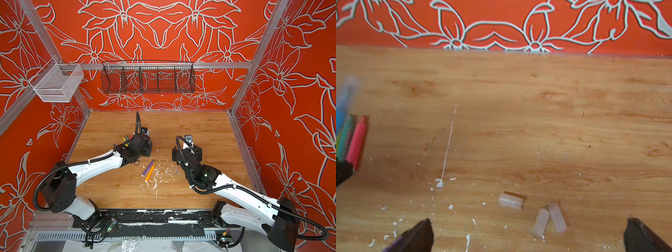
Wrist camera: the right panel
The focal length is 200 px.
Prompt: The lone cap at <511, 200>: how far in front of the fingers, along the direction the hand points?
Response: 15.6 cm.

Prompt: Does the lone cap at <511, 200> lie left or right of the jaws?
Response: Left.

